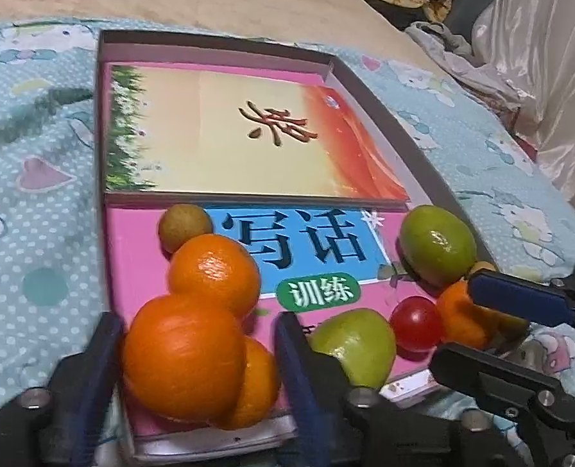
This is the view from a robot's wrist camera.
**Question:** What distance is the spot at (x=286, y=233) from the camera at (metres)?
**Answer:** 0.224 metres

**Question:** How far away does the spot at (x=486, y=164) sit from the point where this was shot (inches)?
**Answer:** 15.8 inches

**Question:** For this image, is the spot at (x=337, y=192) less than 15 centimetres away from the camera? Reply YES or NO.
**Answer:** NO

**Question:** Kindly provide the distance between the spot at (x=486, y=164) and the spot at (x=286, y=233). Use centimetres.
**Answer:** 29.9 centimetres

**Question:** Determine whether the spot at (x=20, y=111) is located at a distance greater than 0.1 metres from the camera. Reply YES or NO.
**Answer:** YES

